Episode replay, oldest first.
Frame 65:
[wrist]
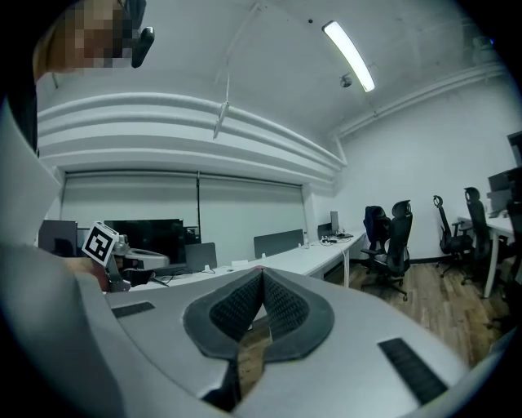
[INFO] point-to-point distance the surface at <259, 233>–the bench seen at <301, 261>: 0.72 m
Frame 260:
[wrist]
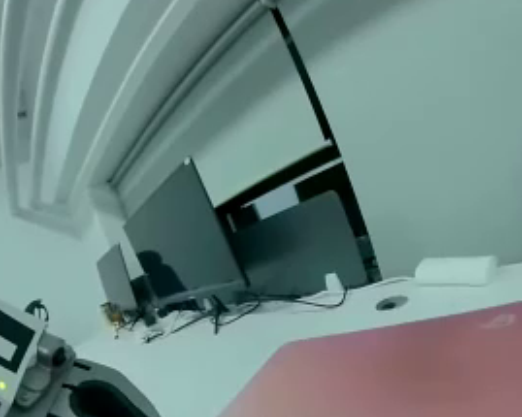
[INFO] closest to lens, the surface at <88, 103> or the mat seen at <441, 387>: the mat seen at <441, 387>
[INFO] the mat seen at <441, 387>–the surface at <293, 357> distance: 0.27 m
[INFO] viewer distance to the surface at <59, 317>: 2.26 m
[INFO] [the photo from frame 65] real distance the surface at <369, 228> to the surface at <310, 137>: 2.10 m
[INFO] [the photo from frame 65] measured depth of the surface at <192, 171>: 1.26 m
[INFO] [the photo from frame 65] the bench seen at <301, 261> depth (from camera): 1.07 m
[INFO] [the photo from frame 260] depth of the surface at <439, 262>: 0.52 m
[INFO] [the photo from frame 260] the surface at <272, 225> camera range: 0.82 m
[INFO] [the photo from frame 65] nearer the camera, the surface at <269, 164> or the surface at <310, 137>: the surface at <269, 164>
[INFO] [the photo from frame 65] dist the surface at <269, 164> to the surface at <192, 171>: 1.03 m
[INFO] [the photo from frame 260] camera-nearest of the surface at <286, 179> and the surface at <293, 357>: the surface at <293, 357>
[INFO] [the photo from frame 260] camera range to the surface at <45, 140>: 1.74 m
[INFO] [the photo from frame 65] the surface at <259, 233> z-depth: 1.64 m
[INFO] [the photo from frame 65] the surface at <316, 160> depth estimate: 1.77 m
